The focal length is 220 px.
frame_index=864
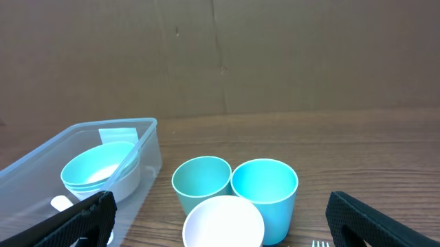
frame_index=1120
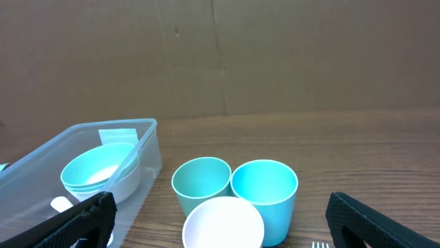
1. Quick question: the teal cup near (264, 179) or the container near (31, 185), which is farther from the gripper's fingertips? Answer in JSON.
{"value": "container"}
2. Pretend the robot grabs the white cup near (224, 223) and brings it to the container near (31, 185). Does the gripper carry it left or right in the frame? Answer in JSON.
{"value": "left"}
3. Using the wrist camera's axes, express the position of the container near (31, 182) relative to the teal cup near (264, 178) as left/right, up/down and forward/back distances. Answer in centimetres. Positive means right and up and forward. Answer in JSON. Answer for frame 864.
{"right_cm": -35.5, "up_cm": -2.0, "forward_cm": 5.2}
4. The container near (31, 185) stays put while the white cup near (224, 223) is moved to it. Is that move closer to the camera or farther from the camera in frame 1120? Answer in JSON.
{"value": "farther"}
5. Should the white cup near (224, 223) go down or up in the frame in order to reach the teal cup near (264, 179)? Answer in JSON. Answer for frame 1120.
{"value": "up"}
